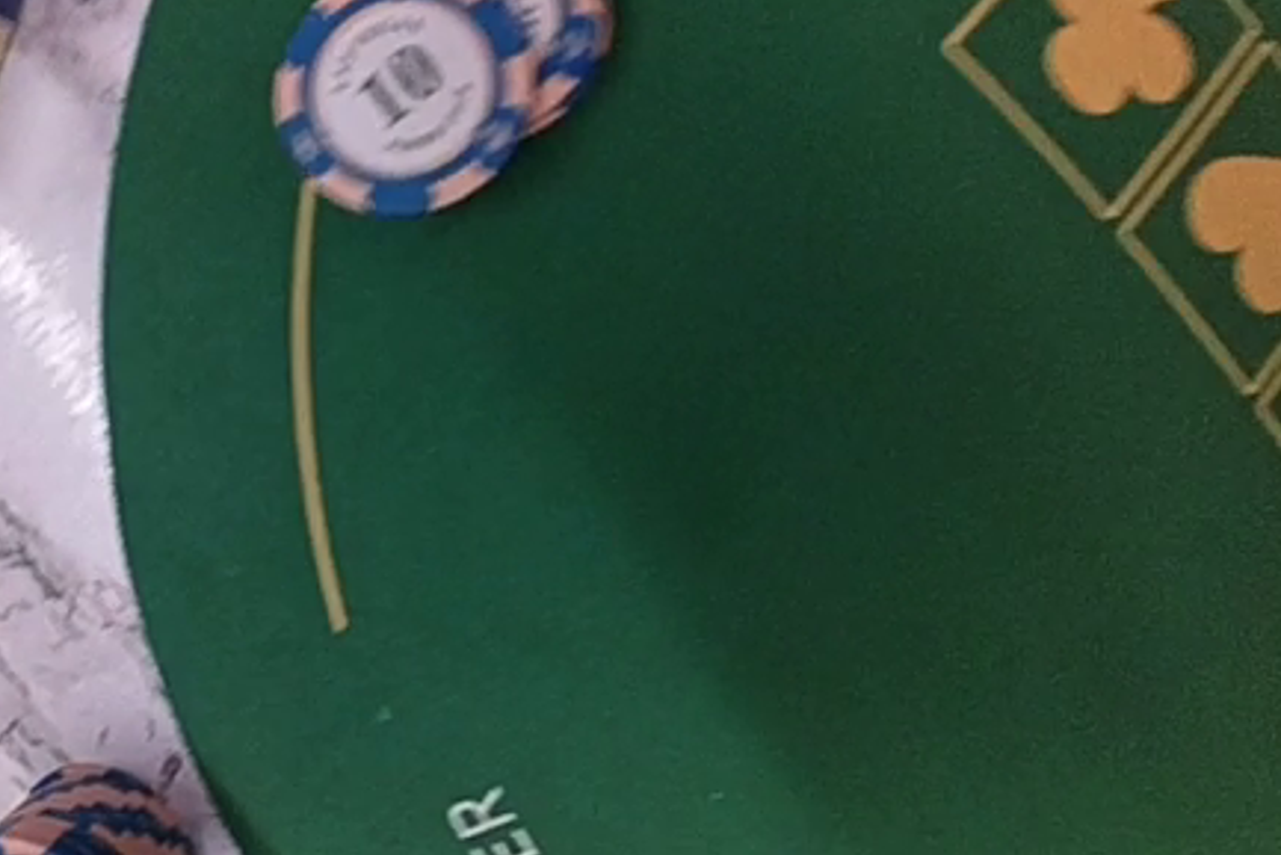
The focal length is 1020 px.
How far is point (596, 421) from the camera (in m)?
0.17
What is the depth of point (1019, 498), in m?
0.17
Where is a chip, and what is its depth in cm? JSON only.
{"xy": [409, 66], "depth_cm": 14.8}
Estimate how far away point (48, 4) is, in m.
0.16
